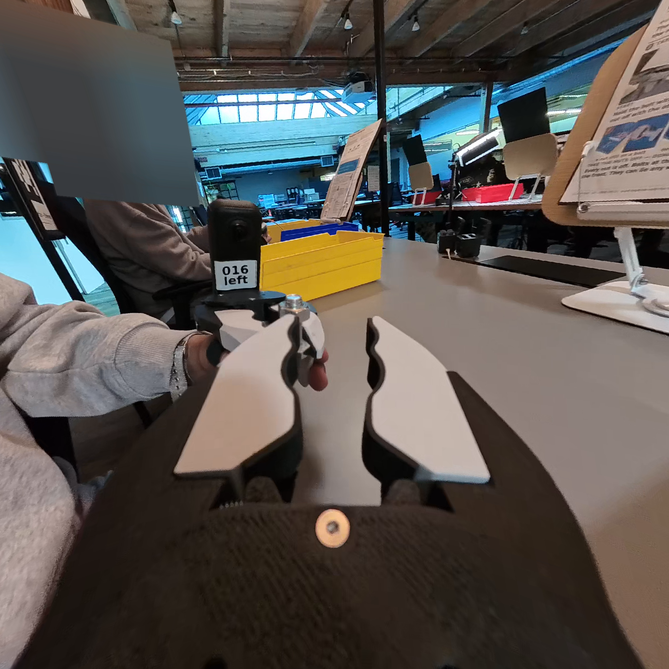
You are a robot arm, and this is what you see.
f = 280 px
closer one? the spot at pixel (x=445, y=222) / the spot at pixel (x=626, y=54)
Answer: the spot at pixel (x=626, y=54)
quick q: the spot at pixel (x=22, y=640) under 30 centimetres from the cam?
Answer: yes
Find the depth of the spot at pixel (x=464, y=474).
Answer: 6.4 centimetres
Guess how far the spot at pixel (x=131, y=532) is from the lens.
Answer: 5.3 centimetres
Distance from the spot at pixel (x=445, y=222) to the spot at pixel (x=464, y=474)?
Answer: 275.4 centimetres
